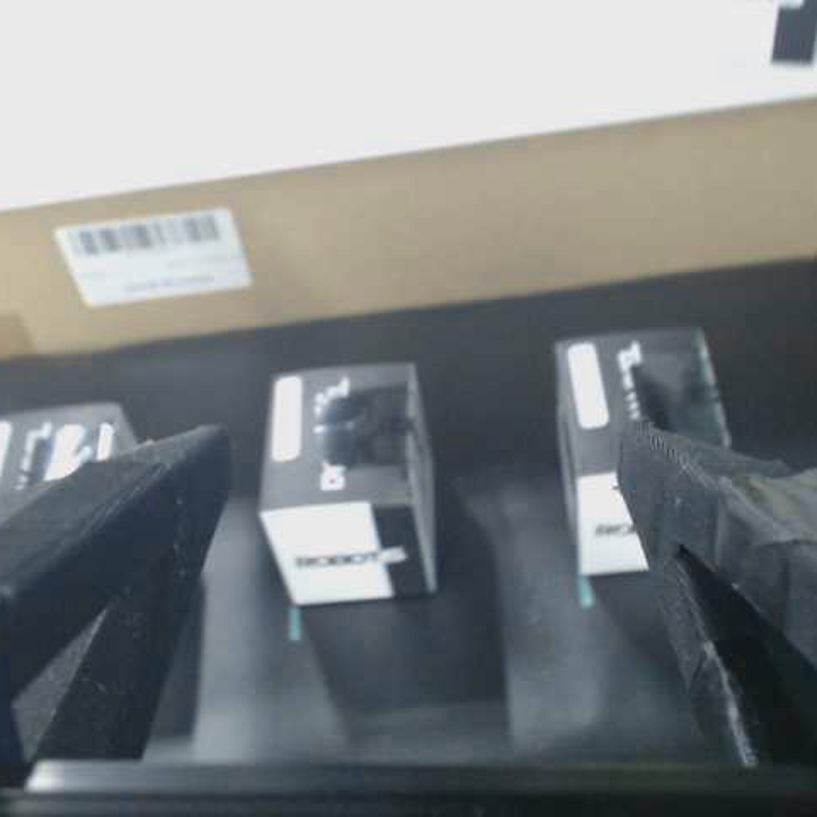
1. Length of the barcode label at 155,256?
~7cm.
